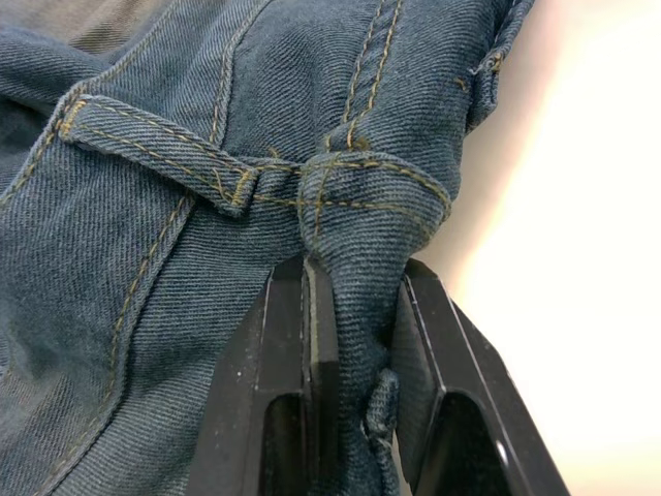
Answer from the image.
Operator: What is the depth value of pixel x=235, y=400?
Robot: It's roughly 5.9 cm from the lens.
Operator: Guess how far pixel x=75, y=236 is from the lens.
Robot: I'd estimate 9.0 cm.
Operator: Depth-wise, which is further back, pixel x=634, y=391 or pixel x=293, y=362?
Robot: Pixel x=634, y=391, by depth.
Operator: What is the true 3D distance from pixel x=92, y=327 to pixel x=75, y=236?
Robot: It comes to 2.1 cm.
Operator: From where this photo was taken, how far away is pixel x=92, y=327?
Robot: It's 9.0 cm away.
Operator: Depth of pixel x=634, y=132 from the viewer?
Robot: Approximately 12.5 cm.
